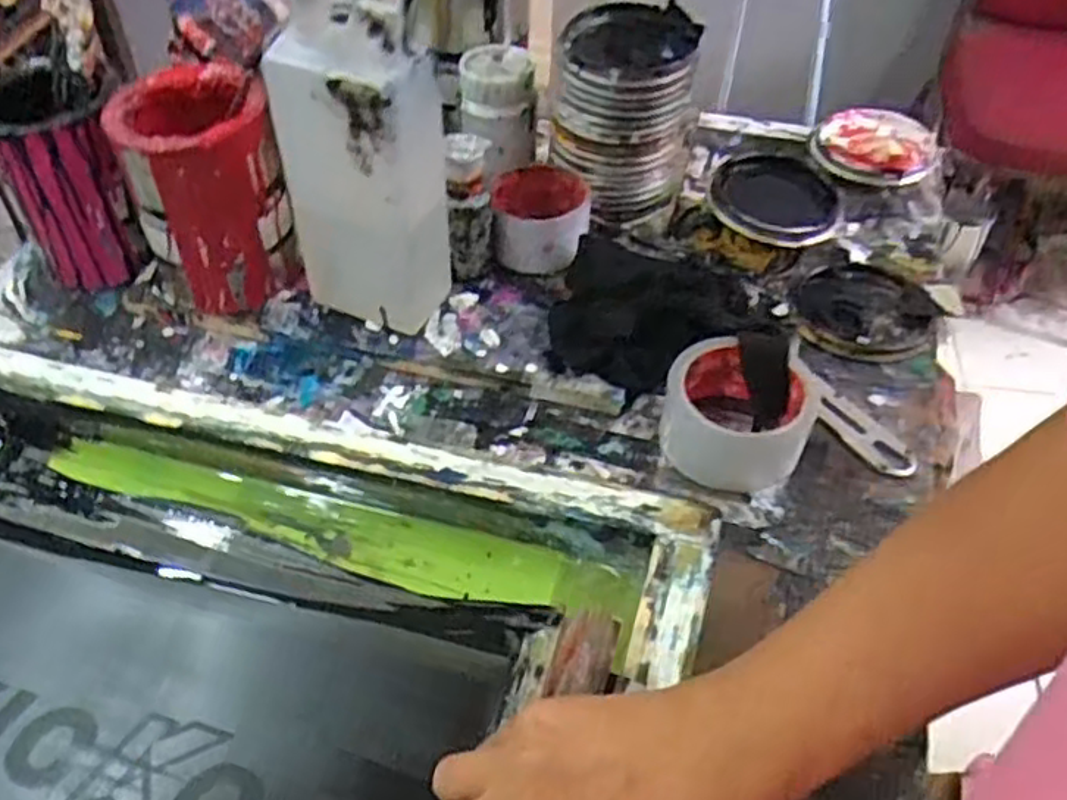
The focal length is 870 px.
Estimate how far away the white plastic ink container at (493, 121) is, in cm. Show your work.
Edge pixels: (490, 44), (490, 184)
Real size ≈ 11.7 cm
Size in pixels = 184 − 44 = 140 px
Distance = focal length × real size ÷ size in pixels = 870 × 11.7 ÷ 140 = 72.7 cm
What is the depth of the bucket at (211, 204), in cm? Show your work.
Edge pixels: (161, 68), (257, 313)
Real size ≈ 19.4 cm
Size in pixels = √((257 − 161)² + (313 − 68)²) = 263 px
Distance = focal length × real size ÷ size in pixels = 870 × 19.4 ÷ 263 = 64.2 cm
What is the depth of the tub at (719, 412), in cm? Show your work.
Edge pixels: (660, 416), (818, 416)
Real size ≈ 10.4 cm
Size in pixels = 818 − 660 = 158 px
Distance = focal length × real size ÷ size in pixels = 870 × 10.4 ÷ 158 = 57.3 cm
